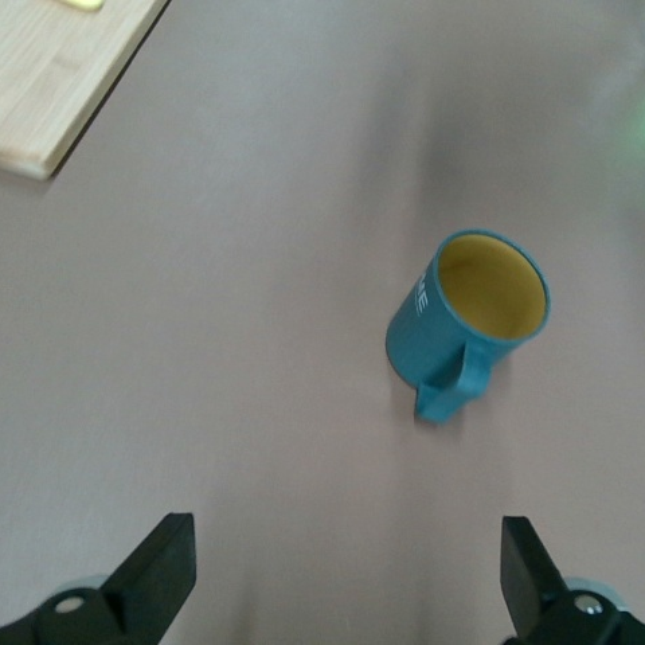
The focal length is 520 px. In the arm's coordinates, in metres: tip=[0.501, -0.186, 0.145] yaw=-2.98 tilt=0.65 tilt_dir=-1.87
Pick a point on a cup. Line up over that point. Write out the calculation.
Cup: at (479, 301)
Going straight down, the gripper lands at: (281, 558)
Gap right in the image ~ 0.118 m
Gap up in the image ~ 0.161 m
Image right, in the arm's axes = (cos(yaw), sin(yaw)) = (cos(-2.98), sin(-2.98)) = (-0.987, -0.161)
Image up, in the arm's axes = (-sin(yaw), cos(yaw)) = (0.161, -0.987)
Move = gap right * image right + gap up * image up = 0.118 * (-0.987, -0.161) + 0.161 * (0.161, -0.987) = (-0.091, -0.178) m
New position = tip + move = (0.501, -0.186) + (-0.091, -0.178) = (0.410, -0.364) m
Distance to move = sqrt((-0.091)**2 + (-0.178)**2) = 0.200 m
Lined up to begin with (within 0.02 m)? 0.200 >= 0.02, so no
